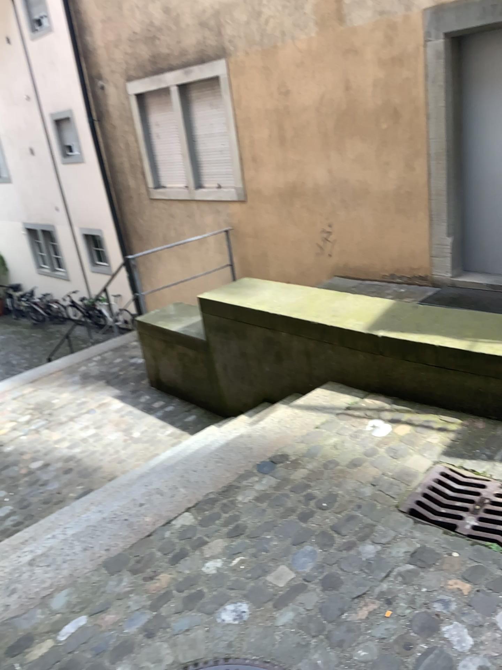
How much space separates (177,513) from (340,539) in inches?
27.9

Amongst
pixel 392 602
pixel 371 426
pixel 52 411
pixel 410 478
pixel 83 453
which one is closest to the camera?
pixel 392 602

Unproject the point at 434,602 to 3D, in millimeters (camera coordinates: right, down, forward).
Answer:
(587, 872, 1780)

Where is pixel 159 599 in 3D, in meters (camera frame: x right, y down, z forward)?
(-0.32, 0.95, 1.96)

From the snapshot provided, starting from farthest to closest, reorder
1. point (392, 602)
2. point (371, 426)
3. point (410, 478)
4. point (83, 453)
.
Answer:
point (83, 453), point (371, 426), point (410, 478), point (392, 602)

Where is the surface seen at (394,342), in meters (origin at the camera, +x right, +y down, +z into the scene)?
(0.76, 0.08, 2.91)

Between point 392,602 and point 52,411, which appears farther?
point 52,411

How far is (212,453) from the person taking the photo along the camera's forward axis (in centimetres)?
296

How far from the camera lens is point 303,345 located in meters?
3.42

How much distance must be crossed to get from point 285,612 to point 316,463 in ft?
2.78

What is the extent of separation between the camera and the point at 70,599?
2023 millimetres

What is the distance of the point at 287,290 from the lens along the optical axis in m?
3.99

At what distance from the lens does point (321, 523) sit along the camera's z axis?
2.20 meters

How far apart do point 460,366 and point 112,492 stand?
1.90 m

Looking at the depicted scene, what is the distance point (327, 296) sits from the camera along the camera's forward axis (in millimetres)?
3762

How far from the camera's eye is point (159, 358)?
15.8 ft

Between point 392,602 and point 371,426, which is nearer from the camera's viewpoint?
point 392,602

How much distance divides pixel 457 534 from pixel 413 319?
1294 millimetres

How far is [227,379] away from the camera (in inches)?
161

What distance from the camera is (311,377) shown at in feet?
11.4

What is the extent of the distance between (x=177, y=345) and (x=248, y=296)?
94 centimetres

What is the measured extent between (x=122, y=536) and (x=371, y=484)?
1.06 metres
